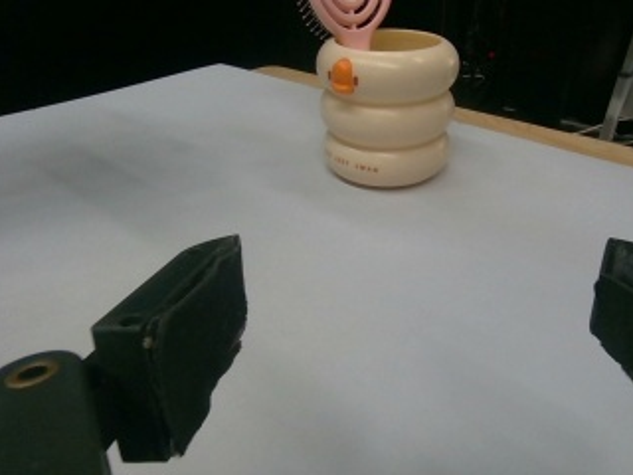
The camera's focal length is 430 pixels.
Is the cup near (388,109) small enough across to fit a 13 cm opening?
Yes
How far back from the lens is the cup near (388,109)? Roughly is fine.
About 29 cm
